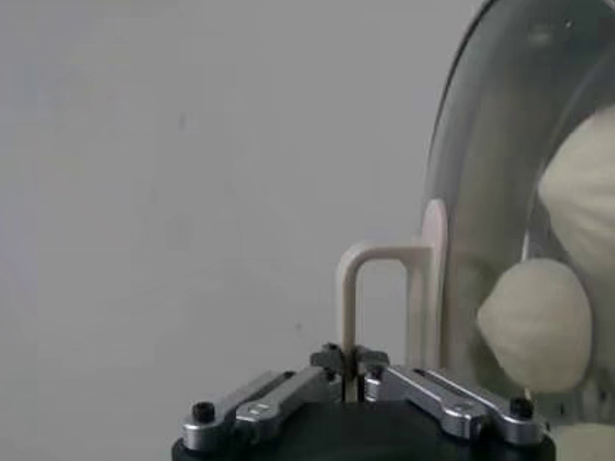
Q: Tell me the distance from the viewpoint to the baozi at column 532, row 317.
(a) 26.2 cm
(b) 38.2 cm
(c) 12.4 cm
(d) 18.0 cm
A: (a)
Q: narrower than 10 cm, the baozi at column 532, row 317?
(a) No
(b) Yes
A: (b)
